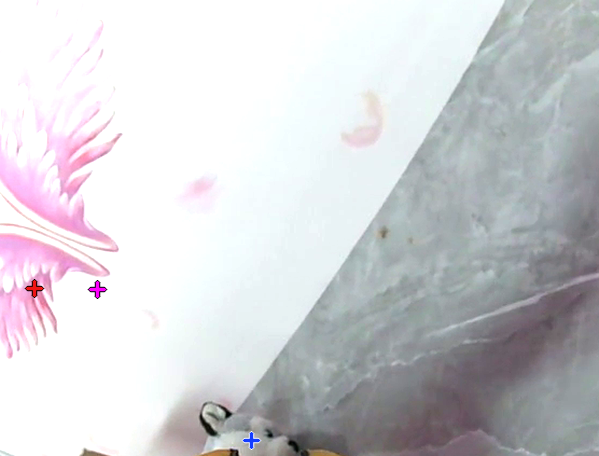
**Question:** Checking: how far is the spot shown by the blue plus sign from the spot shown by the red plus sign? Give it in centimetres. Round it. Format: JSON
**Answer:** {"value_cm": 36}

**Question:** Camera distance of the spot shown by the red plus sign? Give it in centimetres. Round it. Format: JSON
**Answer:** {"value_cm": 55}

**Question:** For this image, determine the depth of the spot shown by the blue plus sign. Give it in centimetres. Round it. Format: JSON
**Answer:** {"value_cm": 44}

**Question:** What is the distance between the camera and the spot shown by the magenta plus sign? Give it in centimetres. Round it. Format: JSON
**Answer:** {"value_cm": 56}

